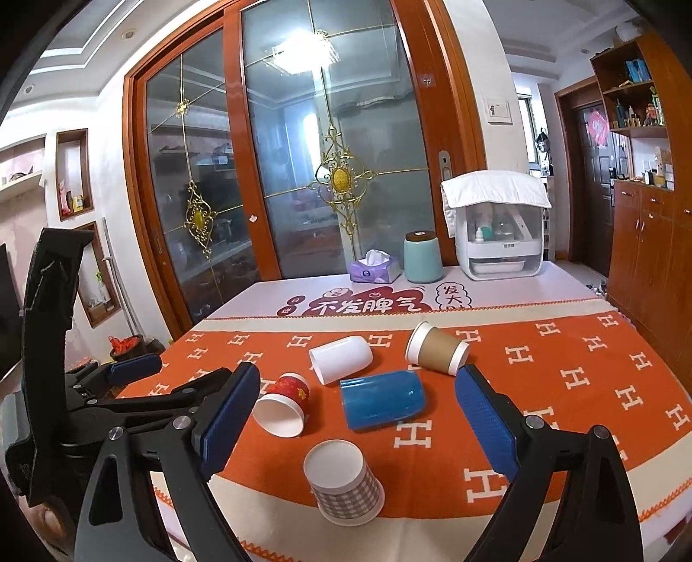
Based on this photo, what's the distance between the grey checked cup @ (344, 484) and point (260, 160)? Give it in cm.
102.8 centimeters
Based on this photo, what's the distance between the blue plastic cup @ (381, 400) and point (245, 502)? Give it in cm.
22.0 centimeters
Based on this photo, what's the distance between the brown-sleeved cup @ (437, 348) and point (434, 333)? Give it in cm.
2.6 centimeters
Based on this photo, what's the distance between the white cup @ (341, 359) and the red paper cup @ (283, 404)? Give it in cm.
12.7 centimeters
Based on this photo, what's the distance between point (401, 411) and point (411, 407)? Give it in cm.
1.3 centimeters
